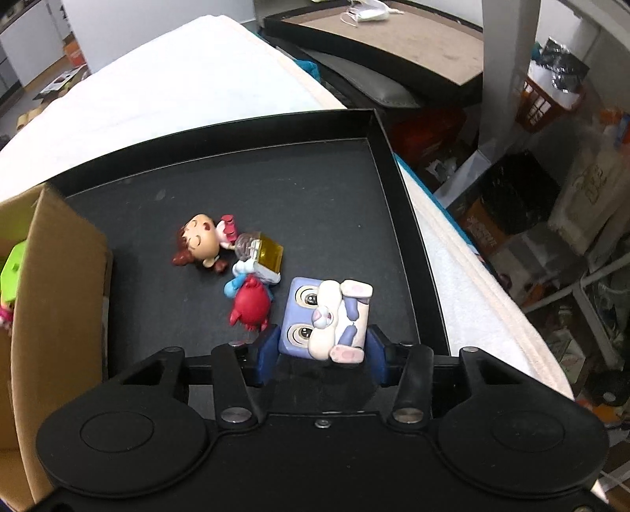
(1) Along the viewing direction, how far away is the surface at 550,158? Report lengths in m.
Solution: I'd say 0.484 metres.
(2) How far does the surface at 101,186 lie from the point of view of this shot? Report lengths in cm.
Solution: That's 22.2 centimetres.
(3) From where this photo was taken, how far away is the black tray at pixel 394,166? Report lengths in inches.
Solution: It's about 7.9 inches away.
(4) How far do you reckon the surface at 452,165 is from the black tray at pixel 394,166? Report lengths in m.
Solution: approx 0.537 metres
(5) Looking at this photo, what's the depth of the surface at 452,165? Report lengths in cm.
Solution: About 64.1 centimetres from the camera.
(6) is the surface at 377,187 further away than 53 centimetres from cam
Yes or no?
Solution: no
